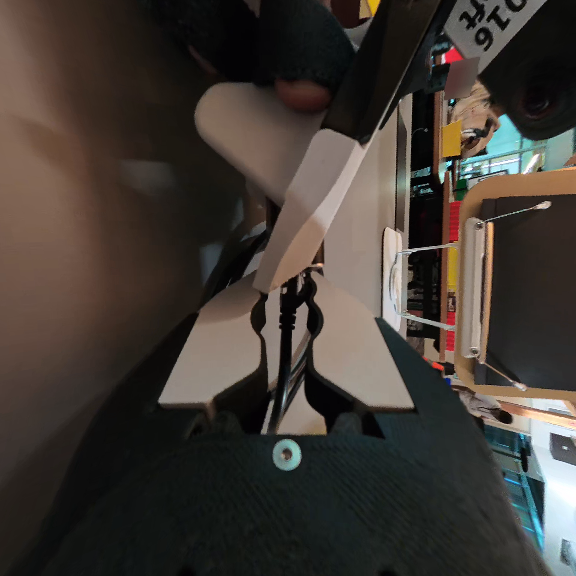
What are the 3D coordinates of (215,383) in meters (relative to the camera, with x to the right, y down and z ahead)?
(-0.021, 0.027, 0.069)

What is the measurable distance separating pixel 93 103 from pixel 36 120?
22mm

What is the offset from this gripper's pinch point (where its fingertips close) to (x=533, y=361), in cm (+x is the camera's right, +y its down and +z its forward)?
(37.1, 11.8, 22.0)

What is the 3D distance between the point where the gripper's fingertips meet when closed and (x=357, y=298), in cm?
23.0

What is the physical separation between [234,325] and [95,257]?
0.208ft

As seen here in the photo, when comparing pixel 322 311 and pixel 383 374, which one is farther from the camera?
pixel 322 311

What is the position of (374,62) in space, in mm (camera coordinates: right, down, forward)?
(24, -64, 68)

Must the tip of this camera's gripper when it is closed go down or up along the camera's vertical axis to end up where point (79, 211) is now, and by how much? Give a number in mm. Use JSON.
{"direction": "up", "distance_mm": 22}

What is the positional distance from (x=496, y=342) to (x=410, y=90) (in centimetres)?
49.4

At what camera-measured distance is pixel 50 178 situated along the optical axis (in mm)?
86

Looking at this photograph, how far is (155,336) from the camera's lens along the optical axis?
117 mm

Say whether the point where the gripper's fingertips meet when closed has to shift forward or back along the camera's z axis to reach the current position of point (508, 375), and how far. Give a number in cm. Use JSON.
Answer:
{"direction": "forward", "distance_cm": 22.7}

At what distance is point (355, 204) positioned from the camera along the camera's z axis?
0.336 metres

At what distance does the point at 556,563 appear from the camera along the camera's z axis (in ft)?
15.273

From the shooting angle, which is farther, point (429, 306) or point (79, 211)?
point (429, 306)

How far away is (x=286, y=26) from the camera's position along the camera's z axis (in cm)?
7.2

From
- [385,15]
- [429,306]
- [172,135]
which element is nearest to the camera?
[385,15]

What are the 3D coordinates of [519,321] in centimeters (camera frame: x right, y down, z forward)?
(34.8, 5.1, 36.4)

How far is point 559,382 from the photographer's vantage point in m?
0.361

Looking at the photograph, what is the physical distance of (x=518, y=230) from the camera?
0.355 meters

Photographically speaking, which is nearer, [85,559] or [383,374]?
[85,559]

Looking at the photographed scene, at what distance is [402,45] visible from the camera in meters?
0.065

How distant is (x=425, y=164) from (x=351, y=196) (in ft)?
5.987

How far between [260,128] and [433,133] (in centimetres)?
202.3

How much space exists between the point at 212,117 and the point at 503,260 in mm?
446

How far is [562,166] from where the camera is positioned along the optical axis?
453.9 centimetres

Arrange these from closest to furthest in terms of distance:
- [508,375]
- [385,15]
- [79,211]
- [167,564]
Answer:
[167,564] < [385,15] < [79,211] < [508,375]
